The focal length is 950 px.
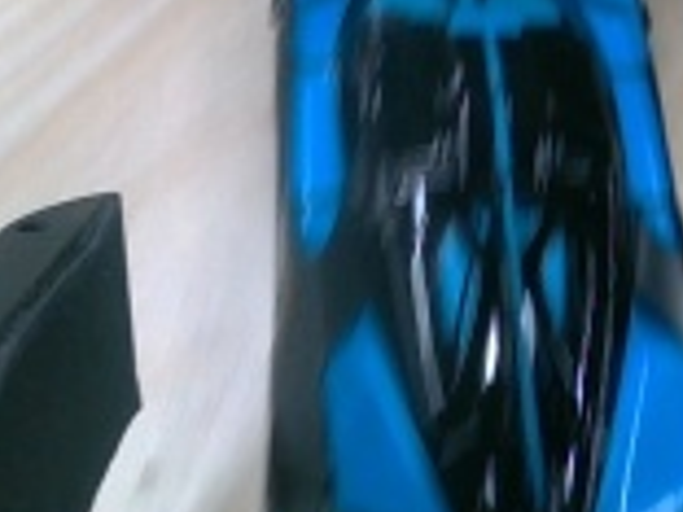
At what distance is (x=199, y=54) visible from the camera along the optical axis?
0.606 ft

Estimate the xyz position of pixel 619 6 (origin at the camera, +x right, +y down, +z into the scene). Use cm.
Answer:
(4.9, -4.4, 16.3)

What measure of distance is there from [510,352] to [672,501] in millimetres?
28

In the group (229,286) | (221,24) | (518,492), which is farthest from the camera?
(221,24)

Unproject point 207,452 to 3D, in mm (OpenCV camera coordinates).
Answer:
(-21, 31, 154)

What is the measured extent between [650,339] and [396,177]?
0.04 metres

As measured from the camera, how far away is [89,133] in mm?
176

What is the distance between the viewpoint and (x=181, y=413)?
156 millimetres

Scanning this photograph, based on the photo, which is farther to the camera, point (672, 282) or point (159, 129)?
point (159, 129)

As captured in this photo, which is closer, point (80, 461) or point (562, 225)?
point (80, 461)

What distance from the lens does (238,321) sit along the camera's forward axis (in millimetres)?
163

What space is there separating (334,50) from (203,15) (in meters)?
0.04

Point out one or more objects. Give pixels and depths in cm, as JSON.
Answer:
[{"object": "blue car", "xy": [488, 216], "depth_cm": 13.7}]

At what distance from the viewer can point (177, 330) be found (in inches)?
6.37

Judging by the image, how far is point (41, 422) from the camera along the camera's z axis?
7.4cm

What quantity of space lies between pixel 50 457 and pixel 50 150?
0.11 meters

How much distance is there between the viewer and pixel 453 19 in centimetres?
15.4

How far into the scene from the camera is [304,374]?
13.1 centimetres
